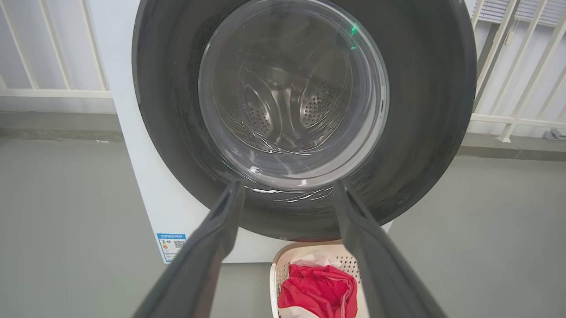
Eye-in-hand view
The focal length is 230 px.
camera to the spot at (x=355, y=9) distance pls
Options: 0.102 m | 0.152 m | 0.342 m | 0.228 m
0.342 m
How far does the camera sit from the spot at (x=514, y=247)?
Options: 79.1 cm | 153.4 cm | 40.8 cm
79.1 cm
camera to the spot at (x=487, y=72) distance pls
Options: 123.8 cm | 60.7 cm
123.8 cm
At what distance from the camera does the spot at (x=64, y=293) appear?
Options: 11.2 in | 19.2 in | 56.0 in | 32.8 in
19.2 in
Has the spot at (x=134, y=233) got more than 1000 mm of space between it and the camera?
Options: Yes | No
No
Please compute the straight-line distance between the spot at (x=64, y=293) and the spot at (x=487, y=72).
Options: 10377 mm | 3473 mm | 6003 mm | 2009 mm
2009 mm
